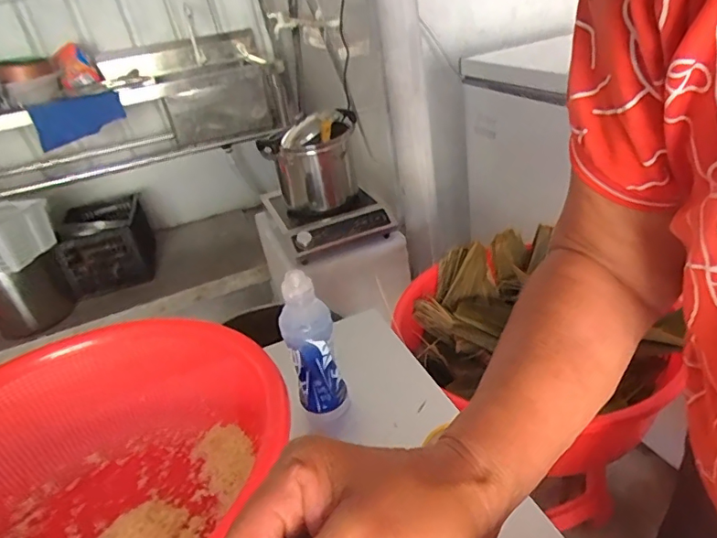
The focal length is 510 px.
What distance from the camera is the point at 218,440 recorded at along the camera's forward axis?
2.318 feet

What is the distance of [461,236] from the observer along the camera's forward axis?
180.1 centimetres

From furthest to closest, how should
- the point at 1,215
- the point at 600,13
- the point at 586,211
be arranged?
1. the point at 1,215
2. the point at 586,211
3. the point at 600,13

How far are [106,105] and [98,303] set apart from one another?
782 mm

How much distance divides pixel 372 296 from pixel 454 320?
24.86 inches

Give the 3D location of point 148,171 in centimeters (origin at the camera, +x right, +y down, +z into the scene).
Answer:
(-101.9, -47.6, 257.7)

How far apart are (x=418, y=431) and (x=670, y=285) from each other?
0.463 m

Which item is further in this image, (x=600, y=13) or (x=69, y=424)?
(x=69, y=424)

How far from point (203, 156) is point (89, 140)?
0.433 metres

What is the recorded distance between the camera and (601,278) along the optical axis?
28.7 centimetres

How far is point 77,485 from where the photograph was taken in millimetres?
697

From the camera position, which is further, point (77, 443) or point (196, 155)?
point (196, 155)

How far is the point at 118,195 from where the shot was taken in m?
2.514

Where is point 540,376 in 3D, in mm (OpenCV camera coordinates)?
(91, 54, 250)

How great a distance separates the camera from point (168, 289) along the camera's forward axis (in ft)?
8.062

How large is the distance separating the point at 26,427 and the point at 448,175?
1336 millimetres

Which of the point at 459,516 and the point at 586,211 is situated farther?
the point at 586,211

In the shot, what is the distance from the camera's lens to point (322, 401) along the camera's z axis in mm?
722

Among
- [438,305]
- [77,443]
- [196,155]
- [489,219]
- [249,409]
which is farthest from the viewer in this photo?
[196,155]

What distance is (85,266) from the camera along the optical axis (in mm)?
2083

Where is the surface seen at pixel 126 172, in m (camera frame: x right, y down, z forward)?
(-1.064, -0.445, 2.441)

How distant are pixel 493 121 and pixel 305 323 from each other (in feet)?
3.002

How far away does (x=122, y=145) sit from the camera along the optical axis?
2316 millimetres
